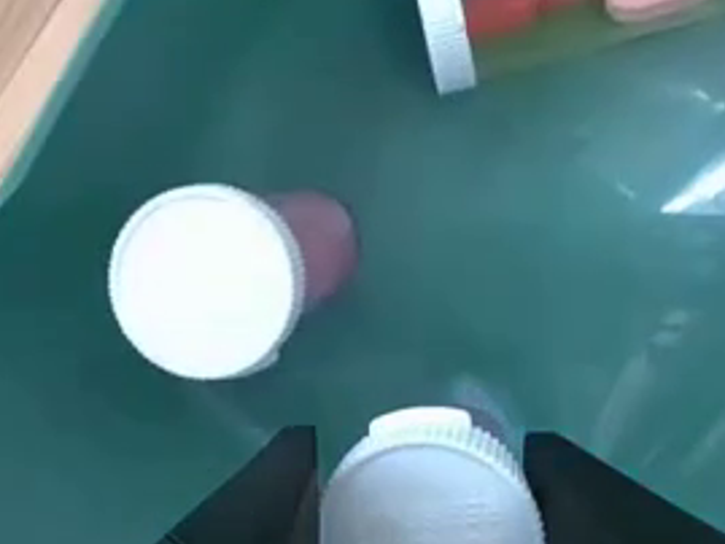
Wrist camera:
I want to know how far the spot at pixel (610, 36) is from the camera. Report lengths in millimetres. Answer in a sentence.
The scene depth at the spot at pixel (610, 36) is 161 mm.
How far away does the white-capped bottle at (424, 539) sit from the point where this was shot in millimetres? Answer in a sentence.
The distance from the camera to the white-capped bottle at (424, 539) comes out to 92 mm.
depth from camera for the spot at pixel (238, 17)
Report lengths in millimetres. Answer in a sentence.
The spot at pixel (238, 17) is at a depth of 160 mm.
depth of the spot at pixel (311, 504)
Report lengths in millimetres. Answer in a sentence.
The image puts the spot at pixel (311, 504) at a depth of 87 mm.
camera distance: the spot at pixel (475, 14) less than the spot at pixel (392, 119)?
yes
